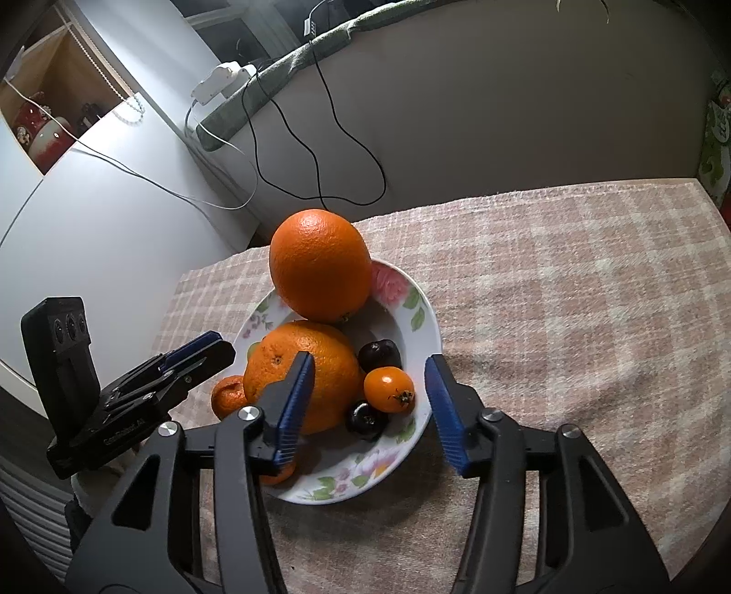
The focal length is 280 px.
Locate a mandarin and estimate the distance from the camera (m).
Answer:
(229, 395), 0.167 m

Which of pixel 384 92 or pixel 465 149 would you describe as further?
pixel 465 149

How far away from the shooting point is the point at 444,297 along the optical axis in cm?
19.7

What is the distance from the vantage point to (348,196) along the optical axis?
1.949 ft

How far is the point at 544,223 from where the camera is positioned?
186 millimetres

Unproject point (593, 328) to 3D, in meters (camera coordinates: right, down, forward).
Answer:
(0.139, 0.024, 0.131)

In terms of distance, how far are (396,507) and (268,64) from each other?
66.3 cm

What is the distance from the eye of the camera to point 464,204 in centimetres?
23.8

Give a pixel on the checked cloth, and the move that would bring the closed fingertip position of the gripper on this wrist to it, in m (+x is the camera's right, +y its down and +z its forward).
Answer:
[571, 297], offset (0.132, -0.031, 0.020)

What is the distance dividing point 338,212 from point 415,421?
1.844 ft

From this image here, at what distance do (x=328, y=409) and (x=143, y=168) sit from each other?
630 mm

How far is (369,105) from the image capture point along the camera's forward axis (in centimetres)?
41.4

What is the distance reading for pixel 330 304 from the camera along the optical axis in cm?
16.5

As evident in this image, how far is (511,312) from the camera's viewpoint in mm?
166

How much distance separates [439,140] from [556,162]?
241 millimetres

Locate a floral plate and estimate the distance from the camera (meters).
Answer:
(421, 311), 0.164 meters

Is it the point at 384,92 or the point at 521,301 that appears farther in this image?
the point at 384,92

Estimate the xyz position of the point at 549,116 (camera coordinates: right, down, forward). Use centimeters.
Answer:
(31.9, -30.1, 34.7)

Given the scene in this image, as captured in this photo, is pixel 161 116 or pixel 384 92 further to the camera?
pixel 161 116

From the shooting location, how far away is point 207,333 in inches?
8.14

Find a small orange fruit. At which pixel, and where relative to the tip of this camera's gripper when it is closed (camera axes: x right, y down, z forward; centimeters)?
(389, 389), offset (1.0, 1.3, 0.2)
